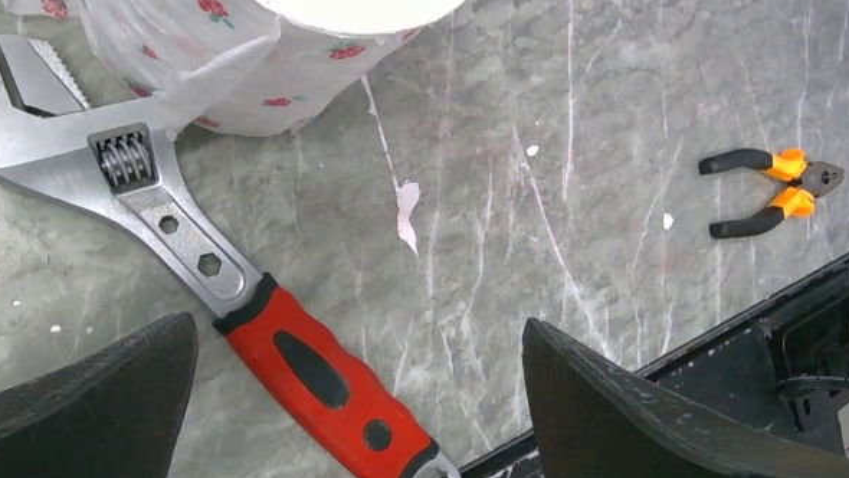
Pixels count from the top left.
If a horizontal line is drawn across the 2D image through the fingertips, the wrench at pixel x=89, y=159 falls above it.
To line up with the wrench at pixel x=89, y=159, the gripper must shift left.
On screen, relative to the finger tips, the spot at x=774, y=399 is lower.
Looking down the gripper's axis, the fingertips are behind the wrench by 8.0 cm.
